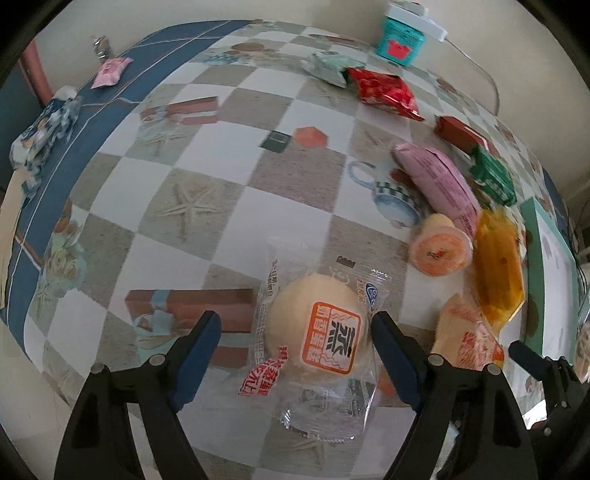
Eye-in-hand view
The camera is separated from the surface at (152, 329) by 119 mm.
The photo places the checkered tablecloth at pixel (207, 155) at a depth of 162 mm.
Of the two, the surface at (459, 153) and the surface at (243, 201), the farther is the surface at (459, 153).
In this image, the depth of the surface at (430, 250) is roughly 138 mm.
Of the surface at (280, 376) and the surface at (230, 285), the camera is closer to the surface at (280, 376).
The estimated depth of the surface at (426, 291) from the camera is 151 mm.
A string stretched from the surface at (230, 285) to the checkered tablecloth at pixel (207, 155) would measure 107 mm.
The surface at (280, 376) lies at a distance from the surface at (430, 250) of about 125 mm.
